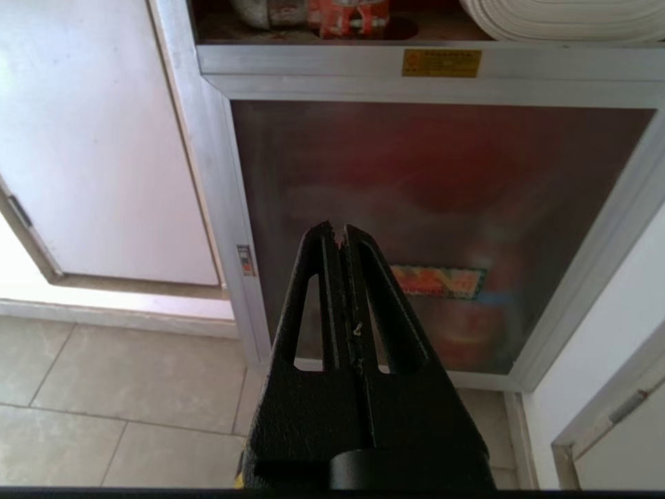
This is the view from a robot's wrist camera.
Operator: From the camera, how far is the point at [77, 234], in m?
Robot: About 1.147 meters
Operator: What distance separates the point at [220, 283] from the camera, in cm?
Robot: About 124.5 centimeters
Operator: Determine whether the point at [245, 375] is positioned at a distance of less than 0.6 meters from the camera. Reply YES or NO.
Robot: NO
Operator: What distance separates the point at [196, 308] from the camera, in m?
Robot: About 1.287 meters
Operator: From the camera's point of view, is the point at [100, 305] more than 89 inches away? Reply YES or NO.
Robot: NO
